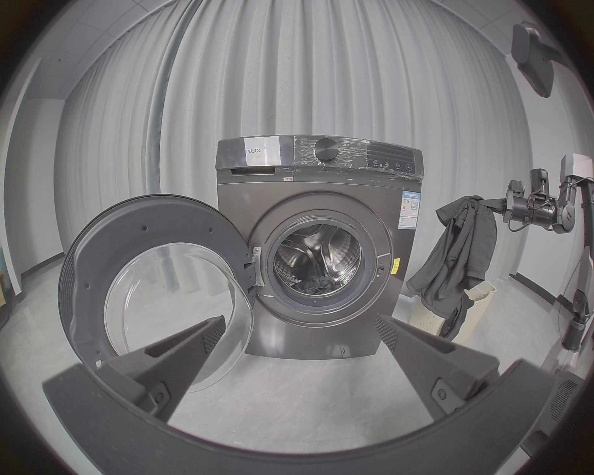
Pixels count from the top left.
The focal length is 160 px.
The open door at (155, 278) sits 997 millimeters from the camera.
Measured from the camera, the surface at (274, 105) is 752 millimeters away.
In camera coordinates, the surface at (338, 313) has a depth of 519 millimeters.
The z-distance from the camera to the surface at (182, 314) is 793 millimeters.
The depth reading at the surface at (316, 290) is 597 millimeters.
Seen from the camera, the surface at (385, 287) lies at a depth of 481 millimeters.
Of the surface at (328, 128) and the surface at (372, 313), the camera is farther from the surface at (328, 128).
